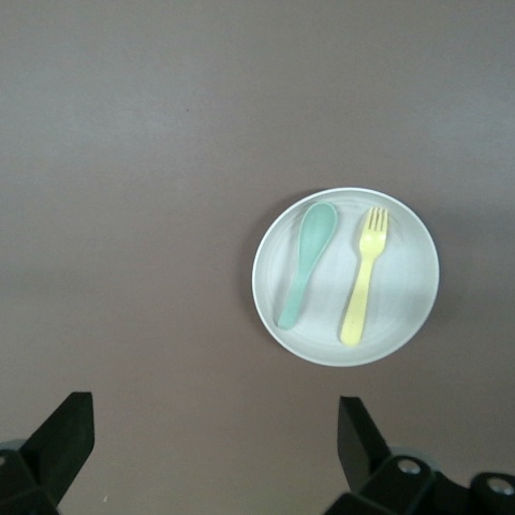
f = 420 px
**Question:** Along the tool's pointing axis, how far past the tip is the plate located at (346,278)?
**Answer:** The plate located at (346,278): 12.2 inches.

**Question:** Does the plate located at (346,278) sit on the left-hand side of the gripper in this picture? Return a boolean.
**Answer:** False

